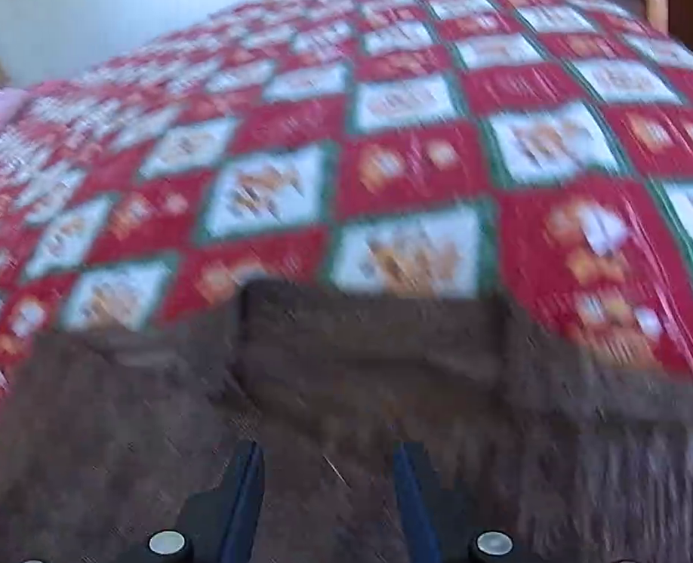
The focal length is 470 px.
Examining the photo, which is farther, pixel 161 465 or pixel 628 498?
pixel 161 465

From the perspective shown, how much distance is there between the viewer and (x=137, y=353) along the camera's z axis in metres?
0.225

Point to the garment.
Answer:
(397, 434)

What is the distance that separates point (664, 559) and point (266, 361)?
17.1cm

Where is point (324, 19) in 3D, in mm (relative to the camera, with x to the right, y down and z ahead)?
(-29, -410, 642)

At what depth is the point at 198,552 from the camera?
0.230ft

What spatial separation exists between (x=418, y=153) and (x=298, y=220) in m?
0.091

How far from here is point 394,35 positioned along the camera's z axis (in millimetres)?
496

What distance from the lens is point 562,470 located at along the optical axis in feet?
0.410

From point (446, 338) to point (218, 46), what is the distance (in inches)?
28.76

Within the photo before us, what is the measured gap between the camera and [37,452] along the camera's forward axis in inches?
7.47

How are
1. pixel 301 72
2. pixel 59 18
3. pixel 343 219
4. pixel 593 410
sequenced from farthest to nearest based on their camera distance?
pixel 59 18
pixel 301 72
pixel 343 219
pixel 593 410

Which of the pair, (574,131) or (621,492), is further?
(574,131)

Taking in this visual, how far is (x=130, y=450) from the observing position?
0.184m

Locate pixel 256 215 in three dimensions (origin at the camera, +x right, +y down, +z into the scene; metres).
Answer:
(-0.057, -0.043, 0.293)

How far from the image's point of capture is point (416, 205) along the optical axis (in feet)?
0.848

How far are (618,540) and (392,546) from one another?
71 mm

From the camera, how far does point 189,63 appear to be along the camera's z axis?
0.681 metres
